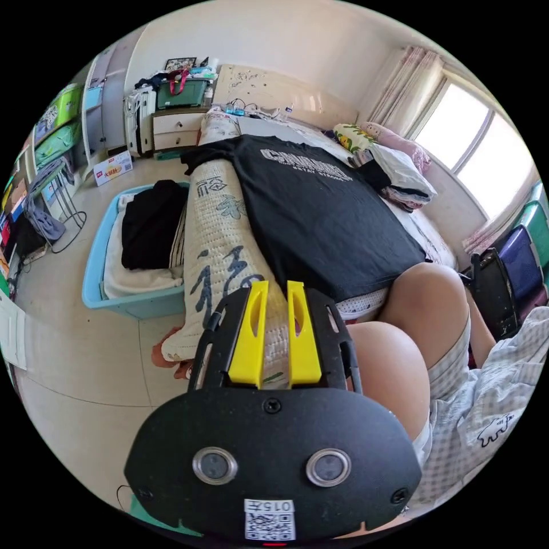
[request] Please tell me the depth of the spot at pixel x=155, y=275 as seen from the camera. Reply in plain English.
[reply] From the viewpoint of this photo, the spot at pixel x=155, y=275 is 394 millimetres away.
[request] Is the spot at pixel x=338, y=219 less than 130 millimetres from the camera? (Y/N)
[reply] N
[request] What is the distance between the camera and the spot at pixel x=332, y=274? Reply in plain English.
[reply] The distance between the lens and the spot at pixel x=332, y=274 is 215 millimetres.
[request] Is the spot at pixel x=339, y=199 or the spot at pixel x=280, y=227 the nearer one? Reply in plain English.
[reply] Between the spot at pixel x=339, y=199 and the spot at pixel x=280, y=227, the one more in the foreground is the spot at pixel x=280, y=227.
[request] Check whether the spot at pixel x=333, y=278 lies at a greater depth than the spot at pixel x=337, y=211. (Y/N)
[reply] N
